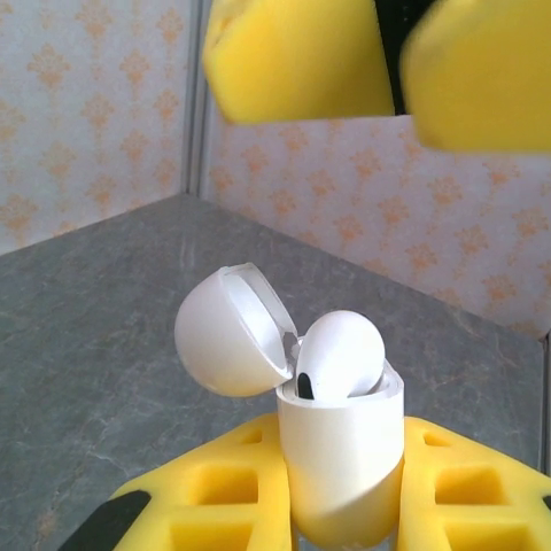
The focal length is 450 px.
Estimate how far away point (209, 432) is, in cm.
43.1
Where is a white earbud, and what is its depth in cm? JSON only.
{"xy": [340, 364], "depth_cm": 7.1}
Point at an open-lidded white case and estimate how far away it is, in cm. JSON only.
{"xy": [238, 339], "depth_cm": 6.5}
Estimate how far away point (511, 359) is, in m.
0.648
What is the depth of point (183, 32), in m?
0.757
